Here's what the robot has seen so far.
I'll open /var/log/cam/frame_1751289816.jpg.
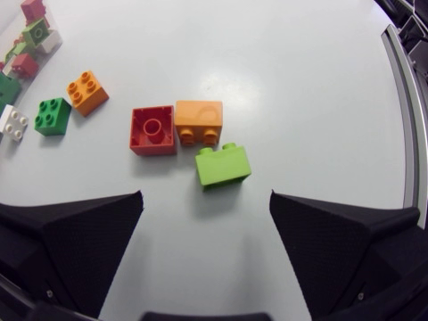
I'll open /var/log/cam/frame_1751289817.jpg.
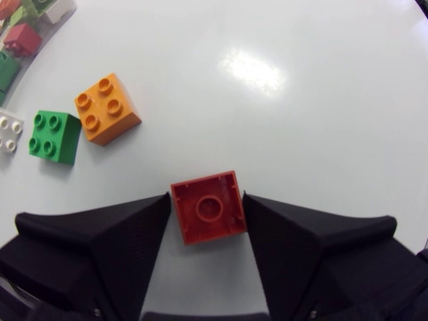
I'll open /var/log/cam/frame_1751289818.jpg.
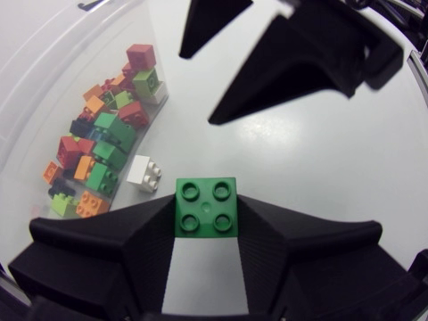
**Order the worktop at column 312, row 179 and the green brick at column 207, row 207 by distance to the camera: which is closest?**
The green brick.

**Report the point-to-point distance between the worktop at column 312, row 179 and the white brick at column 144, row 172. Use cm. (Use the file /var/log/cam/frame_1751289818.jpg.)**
18.1 centimeters.

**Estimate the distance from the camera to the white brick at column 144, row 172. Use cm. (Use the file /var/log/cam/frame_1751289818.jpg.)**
20.2 centimeters.

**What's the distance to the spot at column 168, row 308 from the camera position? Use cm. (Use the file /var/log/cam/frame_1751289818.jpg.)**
16.4 centimeters.

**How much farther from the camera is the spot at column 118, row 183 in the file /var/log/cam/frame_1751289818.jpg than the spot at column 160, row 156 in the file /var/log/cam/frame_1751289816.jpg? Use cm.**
7.4 centimeters.

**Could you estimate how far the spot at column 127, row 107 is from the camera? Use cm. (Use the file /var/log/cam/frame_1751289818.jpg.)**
20.7 centimeters.

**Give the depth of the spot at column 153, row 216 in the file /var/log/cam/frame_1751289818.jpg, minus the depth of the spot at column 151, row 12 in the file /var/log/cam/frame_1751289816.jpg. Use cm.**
-13.7 centimeters.

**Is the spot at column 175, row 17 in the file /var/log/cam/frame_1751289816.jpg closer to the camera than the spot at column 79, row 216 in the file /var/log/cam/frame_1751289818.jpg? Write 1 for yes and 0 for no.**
0

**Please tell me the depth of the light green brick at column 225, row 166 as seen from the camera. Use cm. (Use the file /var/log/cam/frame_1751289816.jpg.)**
12.3 centimeters.

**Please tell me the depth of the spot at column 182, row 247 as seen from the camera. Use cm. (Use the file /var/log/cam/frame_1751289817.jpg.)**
11.4 centimeters.

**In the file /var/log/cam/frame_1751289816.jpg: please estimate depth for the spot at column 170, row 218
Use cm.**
14.3 centimeters.

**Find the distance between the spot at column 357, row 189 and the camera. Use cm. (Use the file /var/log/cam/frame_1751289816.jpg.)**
15.5 centimeters.

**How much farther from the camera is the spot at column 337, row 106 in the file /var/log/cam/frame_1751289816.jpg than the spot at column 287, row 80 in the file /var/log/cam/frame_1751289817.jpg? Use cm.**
4.9 centimeters.

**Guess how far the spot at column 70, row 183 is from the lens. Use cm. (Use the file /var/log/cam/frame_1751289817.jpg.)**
11.3 centimeters.

